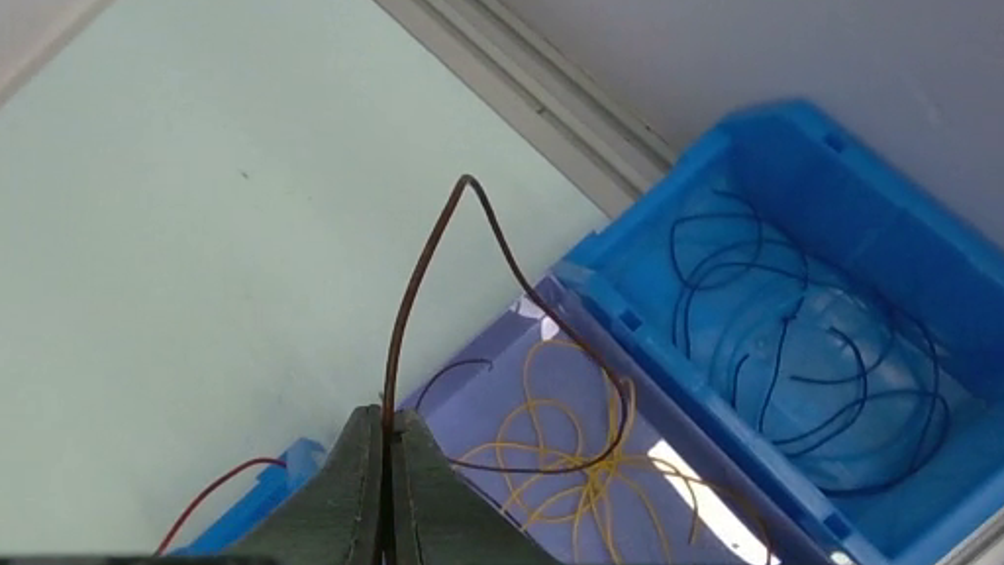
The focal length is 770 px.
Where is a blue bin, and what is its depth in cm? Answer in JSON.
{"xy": [814, 310], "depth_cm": 47.7}
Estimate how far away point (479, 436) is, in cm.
51.2
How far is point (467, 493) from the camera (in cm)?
10.1
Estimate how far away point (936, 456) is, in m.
0.440
